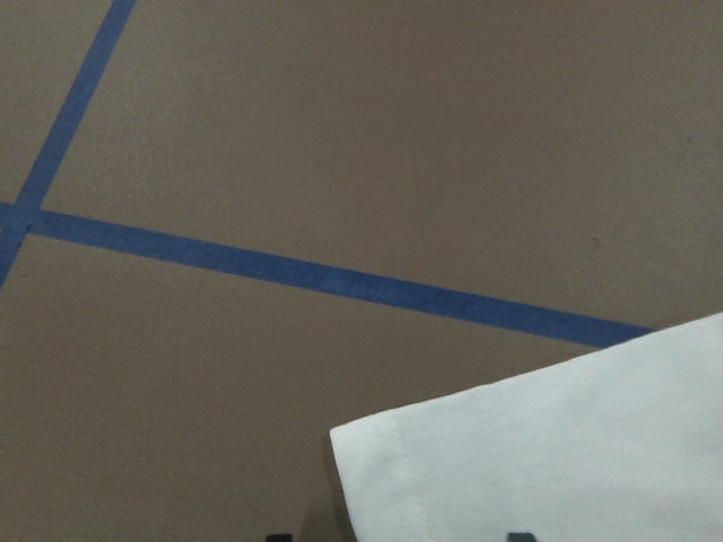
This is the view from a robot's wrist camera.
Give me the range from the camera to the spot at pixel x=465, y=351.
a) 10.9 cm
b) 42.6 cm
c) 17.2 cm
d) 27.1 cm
c) 17.2 cm
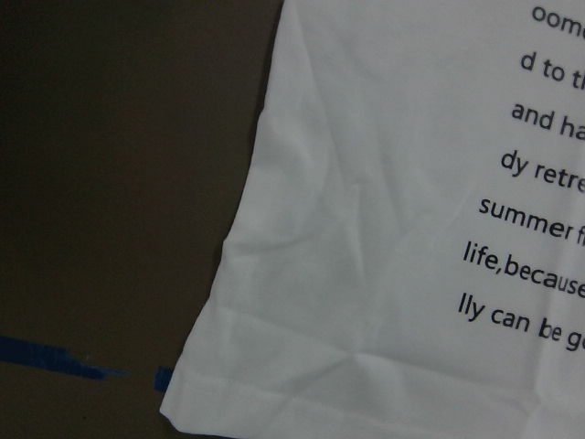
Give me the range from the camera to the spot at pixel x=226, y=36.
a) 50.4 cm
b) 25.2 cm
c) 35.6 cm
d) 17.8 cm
d) 17.8 cm
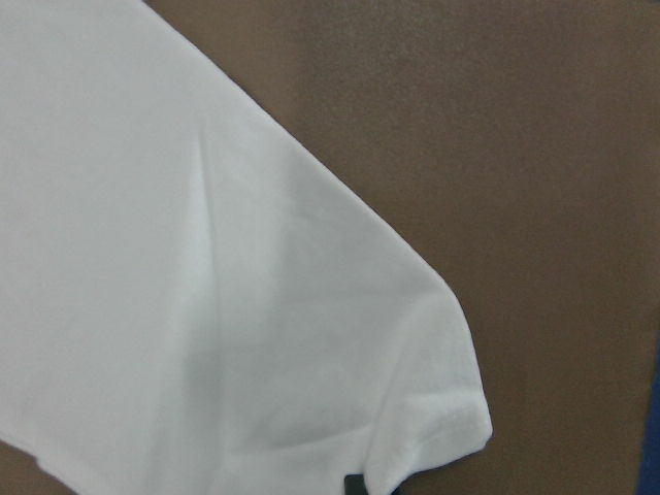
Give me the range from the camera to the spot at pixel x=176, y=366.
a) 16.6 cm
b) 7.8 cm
a) 16.6 cm
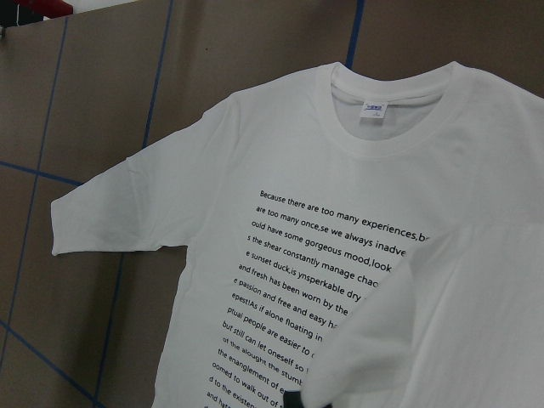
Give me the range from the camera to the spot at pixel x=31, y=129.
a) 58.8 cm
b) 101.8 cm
b) 101.8 cm
